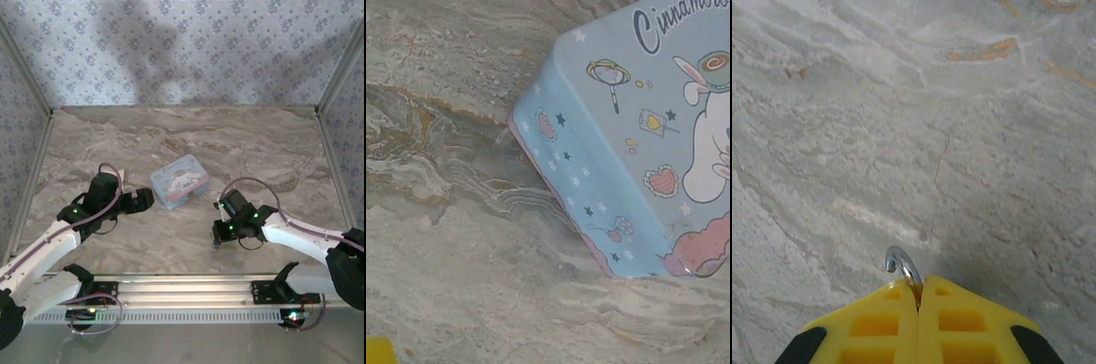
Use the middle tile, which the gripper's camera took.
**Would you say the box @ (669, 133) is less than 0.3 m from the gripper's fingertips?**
yes

